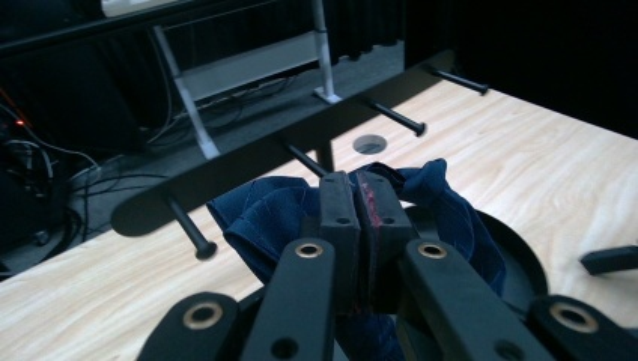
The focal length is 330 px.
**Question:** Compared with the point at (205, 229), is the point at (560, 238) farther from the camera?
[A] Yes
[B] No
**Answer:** B

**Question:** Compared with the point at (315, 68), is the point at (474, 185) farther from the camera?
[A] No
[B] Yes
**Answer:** A

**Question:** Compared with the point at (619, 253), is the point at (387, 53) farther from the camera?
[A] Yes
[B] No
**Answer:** A

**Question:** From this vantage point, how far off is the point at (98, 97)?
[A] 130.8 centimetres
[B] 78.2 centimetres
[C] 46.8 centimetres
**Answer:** A

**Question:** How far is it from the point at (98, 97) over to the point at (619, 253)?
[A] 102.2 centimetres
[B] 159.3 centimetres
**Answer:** B

